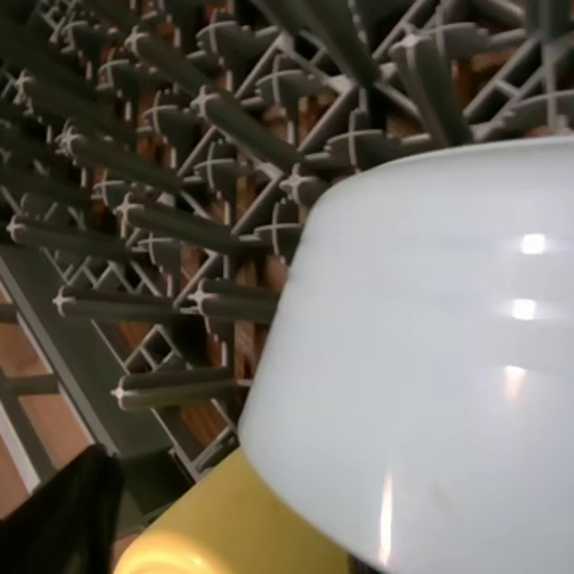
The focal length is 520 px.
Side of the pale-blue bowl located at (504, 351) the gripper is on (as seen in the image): left
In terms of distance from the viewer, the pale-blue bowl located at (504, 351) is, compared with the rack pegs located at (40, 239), closer.
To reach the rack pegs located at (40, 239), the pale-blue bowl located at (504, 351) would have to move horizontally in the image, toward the left.
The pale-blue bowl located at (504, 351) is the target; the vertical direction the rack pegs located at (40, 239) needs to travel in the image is down.
